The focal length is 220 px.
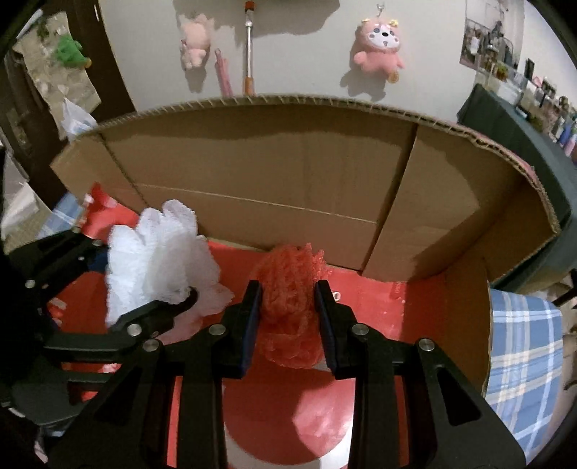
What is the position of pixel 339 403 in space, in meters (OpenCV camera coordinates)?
(0.039, 0.127, 0.124)

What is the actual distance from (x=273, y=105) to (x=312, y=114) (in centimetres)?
1.7

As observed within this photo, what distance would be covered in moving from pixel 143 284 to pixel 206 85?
1.14 m

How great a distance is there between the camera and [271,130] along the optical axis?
94mm

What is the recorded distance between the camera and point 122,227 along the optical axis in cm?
11.5

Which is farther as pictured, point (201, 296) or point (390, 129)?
point (201, 296)

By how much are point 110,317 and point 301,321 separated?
123 millimetres

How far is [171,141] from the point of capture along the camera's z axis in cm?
11.5

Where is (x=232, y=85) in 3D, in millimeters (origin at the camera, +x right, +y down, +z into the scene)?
(-253, -681, 869)

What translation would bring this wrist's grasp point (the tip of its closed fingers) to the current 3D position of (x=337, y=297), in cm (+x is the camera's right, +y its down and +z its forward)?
(3.9, 1.7, 4.1)

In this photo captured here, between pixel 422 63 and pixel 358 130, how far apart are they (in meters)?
0.90

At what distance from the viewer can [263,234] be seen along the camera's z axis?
0.565 feet

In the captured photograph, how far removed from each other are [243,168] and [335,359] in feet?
0.34

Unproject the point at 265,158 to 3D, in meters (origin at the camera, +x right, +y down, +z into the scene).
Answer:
(-0.011, -0.036, 0.109)

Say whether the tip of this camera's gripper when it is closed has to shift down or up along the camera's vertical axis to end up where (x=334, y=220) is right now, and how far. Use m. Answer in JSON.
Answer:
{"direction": "up", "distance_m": 0.043}

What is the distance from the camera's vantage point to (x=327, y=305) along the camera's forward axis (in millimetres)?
95

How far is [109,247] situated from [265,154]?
0.395 ft

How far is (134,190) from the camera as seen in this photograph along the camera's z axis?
17.7 centimetres

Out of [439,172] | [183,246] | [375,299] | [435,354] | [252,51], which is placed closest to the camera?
[435,354]

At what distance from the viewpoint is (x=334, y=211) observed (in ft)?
0.41

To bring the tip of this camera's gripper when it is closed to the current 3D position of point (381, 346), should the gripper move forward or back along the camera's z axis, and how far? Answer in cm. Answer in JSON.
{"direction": "back", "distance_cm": 6.3}

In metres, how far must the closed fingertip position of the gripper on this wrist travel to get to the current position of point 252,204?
0.06

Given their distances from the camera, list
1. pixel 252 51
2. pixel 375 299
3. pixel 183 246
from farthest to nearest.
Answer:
pixel 252 51
pixel 375 299
pixel 183 246

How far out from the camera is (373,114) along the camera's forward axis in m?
0.07

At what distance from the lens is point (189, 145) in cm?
11.5

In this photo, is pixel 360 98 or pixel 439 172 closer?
pixel 439 172

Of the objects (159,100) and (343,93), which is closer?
(343,93)
